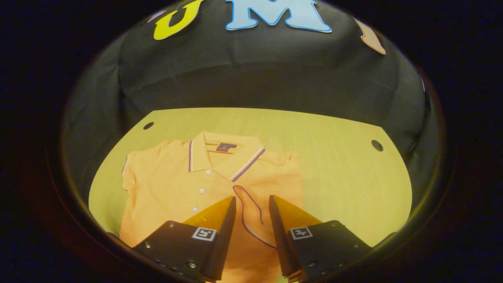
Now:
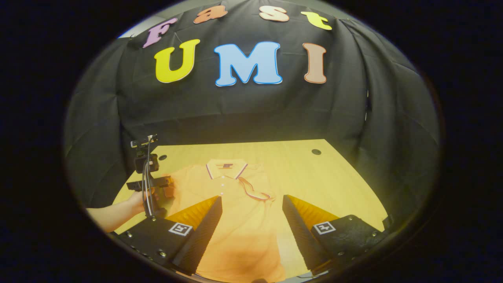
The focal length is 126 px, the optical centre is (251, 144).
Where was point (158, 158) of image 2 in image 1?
[144, 126]
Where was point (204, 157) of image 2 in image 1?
[196, 126]
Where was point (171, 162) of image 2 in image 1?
[154, 131]
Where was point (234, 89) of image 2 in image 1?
[253, 32]
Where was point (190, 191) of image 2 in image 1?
[149, 189]
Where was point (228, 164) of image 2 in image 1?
[229, 144]
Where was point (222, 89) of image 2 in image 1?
[235, 33]
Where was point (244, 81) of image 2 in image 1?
[270, 22]
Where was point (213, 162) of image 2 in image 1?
[203, 137]
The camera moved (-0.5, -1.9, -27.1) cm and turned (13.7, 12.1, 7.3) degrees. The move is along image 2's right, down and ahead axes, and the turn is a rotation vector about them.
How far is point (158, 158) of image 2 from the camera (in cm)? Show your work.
Match in image 1: (144, 126)
Lens distortion: too large to triangulate
Estimated depth ≈ 54.7 cm
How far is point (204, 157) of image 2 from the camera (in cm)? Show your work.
Match in image 1: (196, 126)
Lens distortion: too large to triangulate
Estimated depth ≈ 57.1 cm
